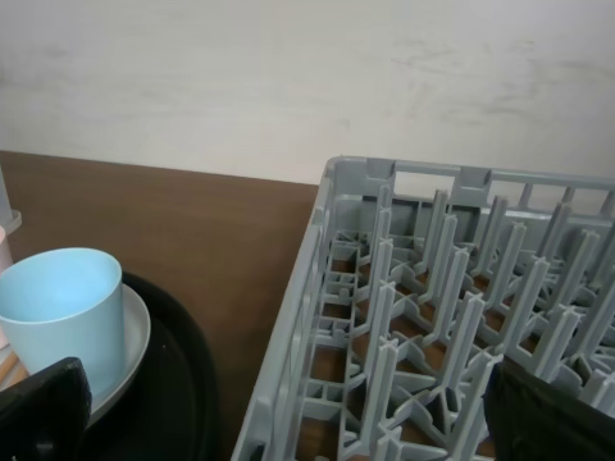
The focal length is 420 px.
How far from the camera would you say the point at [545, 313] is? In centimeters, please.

36.5 centimeters

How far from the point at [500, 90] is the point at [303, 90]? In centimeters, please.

25.3 centimeters

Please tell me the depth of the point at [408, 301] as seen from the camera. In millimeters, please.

370 millimeters

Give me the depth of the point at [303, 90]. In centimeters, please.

57.7 centimeters

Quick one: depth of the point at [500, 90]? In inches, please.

21.0 inches

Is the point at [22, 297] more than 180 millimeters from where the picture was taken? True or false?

True

